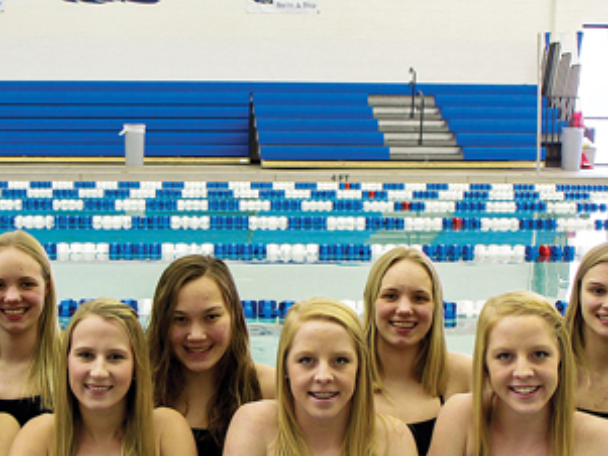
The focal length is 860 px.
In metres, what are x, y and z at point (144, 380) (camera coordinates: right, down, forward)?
(-0.36, 0.35, 1.91)

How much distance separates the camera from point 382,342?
2362 millimetres

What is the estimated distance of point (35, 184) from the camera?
1065 centimetres

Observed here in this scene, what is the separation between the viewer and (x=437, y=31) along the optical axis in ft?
47.8

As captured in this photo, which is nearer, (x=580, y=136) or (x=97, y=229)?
(x=97, y=229)

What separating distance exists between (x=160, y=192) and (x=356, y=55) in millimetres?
5656

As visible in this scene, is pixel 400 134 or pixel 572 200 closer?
pixel 572 200

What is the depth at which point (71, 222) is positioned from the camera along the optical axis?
7394mm

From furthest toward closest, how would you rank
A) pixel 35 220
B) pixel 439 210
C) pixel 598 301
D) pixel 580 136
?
pixel 580 136, pixel 439 210, pixel 35 220, pixel 598 301

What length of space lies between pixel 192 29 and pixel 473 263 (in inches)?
357

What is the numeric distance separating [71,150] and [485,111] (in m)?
6.68

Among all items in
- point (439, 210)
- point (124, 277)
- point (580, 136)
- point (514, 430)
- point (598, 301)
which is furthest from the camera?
point (580, 136)

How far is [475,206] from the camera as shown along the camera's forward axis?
9.30 metres

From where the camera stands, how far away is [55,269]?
595 centimetres

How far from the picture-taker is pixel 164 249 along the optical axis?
615 cm

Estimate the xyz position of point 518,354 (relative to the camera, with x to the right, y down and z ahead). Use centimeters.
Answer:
(44, 26, 182)

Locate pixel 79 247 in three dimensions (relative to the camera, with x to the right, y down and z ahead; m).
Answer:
(-1.58, 0.13, 5.96)

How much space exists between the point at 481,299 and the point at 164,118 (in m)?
9.59

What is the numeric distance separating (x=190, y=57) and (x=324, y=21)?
2.25 meters

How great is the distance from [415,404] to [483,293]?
11.0 feet

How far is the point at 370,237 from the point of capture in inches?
297

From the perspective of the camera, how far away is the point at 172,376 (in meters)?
2.24

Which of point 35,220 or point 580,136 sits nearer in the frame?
point 35,220
